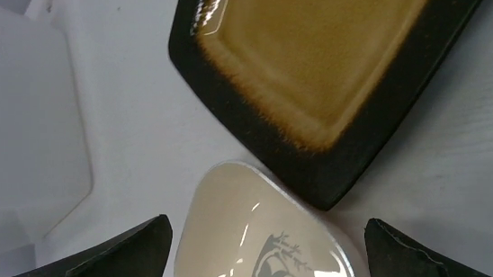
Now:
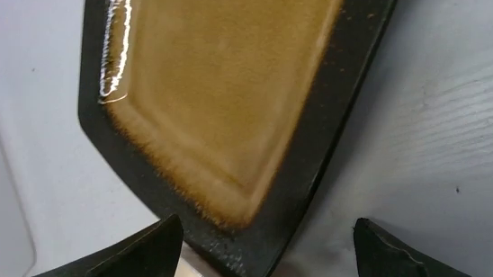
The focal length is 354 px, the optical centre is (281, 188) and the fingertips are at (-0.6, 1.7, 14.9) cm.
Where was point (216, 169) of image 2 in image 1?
[300, 101]
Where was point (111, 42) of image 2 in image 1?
out of view
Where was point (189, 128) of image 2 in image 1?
[277, 63]
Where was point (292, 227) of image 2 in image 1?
[367, 161]
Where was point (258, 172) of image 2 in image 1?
[344, 104]
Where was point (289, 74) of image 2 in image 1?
[390, 13]
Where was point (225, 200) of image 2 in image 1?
[306, 127]
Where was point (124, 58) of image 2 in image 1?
out of view
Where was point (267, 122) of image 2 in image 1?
[360, 57]
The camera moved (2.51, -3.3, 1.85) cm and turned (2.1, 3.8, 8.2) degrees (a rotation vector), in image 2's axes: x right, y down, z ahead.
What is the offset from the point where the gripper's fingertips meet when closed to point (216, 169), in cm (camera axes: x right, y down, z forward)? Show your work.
In image 1: (300, 101)
Lens distortion: small
Without the rotation = (300, 101) rotated by (-2.1, -3.8, -8.2) degrees = (265, 114)
Disparity in y = 114 − 169 = -55 px
Pixels from centre = 114 − 188 = -74 px
Depth = (focal length × move down − pixels from centre × move ahead) / disparity = (354 × (-3.3) − (-74) × 1.85) / (-55) = (-1168.2 − (-136.9)) / (-55) = -1031.3 / (-55) = 18.8 cm
Right of the camera = (x − centre x) × depth / focal length = (216 − 281) × 18.8 / 354 = -3.5 cm
Down from the camera = (y − centre y) × depth / focal length = (169 − 188) × 18.8 / 354 = -1.0 cm
From the fingertips = (right, down, depth) − fingertips = (-3.5, -1.0, 18.8) − (-0.6, 1.7, 14.9) = (-2.9, -2.7, 3.9) cm
Is that point where the fingertips would close? no
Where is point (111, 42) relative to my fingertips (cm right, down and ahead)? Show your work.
In image 1: out of view, so can't triangulate
Depth ≈ 22.2 cm
Right of the camera ≈ -10.9 cm
Down from the camera ≈ -9.2 cm
From the fingertips = (right, down, depth) − fingertips = (-10.9, -9.2, 22.2) − (-0.6, 1.7, 14.9) = (-10.3, -10.9, 7.3) cm
Is that point where the fingertips would close? no
